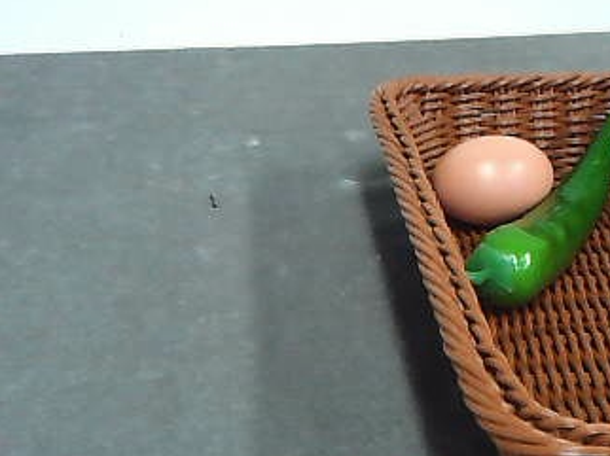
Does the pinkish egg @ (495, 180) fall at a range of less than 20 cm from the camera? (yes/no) No
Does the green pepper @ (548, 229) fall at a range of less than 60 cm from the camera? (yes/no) Yes
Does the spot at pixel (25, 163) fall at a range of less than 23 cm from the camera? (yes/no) No
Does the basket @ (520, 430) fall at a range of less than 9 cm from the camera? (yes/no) No
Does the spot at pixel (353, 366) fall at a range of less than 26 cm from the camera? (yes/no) No
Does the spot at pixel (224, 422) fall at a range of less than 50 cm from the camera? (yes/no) Yes
